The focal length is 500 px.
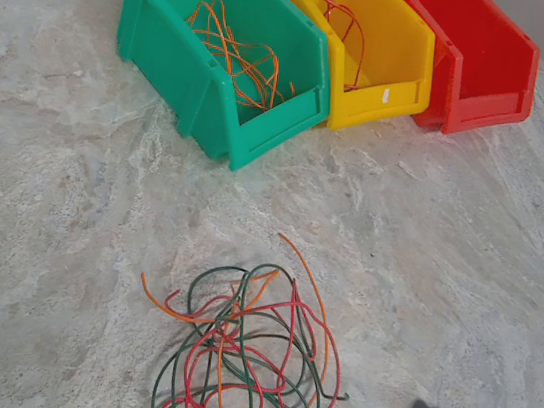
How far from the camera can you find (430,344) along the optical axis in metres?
0.402

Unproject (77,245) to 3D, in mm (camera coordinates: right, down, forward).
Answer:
(-131, 26, 320)

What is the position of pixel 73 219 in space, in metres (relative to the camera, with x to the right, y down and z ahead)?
(-0.138, 0.010, 0.327)

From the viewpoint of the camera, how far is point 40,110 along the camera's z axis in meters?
0.356

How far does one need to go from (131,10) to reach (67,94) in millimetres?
85

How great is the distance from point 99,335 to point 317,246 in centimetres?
17.8

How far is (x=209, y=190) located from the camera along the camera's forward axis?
38.7cm

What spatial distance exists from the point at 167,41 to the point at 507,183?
1.177ft

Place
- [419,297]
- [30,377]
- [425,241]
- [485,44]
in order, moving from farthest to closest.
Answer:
1. [485,44]
2. [425,241]
3. [419,297]
4. [30,377]

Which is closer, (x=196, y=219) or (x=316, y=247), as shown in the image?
(x=196, y=219)

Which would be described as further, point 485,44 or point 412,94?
point 485,44

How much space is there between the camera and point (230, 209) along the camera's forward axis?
386 millimetres

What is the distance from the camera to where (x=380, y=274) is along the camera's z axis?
414 millimetres

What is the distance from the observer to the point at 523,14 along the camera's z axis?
0.743 meters

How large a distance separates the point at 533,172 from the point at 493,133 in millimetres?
50

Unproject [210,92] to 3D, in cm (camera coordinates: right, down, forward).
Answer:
(-4.7, -7.7, 35.8)

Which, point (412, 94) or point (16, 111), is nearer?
point (16, 111)

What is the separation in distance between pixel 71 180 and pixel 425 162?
0.329 meters

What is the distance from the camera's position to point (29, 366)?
0.275 meters

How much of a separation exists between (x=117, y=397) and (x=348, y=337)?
0.541 ft

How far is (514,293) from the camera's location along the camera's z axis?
463 millimetres

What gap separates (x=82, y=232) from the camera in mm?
325

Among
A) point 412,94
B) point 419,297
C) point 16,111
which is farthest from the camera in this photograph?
point 412,94
